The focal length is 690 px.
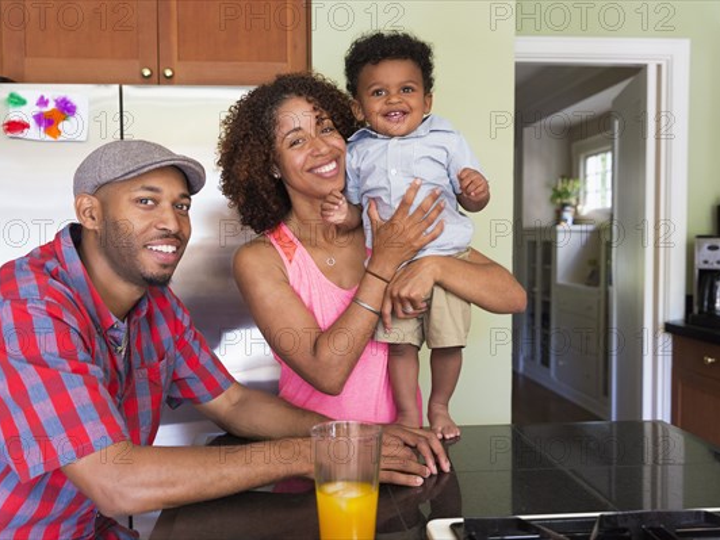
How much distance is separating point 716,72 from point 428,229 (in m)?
2.45

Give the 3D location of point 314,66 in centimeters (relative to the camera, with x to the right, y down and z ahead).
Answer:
(-15, -66, 222)

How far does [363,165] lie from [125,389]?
68 centimetres

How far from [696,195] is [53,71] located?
2802 mm

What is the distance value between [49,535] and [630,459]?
0.92 meters

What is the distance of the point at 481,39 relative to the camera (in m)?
2.24

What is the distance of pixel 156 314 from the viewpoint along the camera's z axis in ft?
4.28

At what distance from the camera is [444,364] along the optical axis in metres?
1.57

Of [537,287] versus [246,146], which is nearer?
[246,146]

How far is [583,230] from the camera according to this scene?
577 centimetres

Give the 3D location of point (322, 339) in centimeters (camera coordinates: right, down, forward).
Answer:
(-7, 13, 128)

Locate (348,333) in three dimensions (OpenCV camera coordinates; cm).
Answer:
(-2, 12, 129)

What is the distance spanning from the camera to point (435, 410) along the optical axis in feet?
4.72

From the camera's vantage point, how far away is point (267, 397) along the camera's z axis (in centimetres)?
132

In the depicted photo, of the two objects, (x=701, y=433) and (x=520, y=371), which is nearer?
(x=701, y=433)

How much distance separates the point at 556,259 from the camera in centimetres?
595

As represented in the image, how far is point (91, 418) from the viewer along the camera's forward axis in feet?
3.05

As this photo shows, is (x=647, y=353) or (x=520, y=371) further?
(x=520, y=371)

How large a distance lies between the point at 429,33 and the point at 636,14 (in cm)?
144

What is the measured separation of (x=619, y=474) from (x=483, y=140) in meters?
1.43

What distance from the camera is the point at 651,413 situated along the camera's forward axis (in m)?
3.29

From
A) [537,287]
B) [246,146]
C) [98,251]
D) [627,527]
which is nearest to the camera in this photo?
[627,527]

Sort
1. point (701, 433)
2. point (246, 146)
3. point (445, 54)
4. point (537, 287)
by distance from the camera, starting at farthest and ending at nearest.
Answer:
point (537, 287) → point (701, 433) → point (445, 54) → point (246, 146)
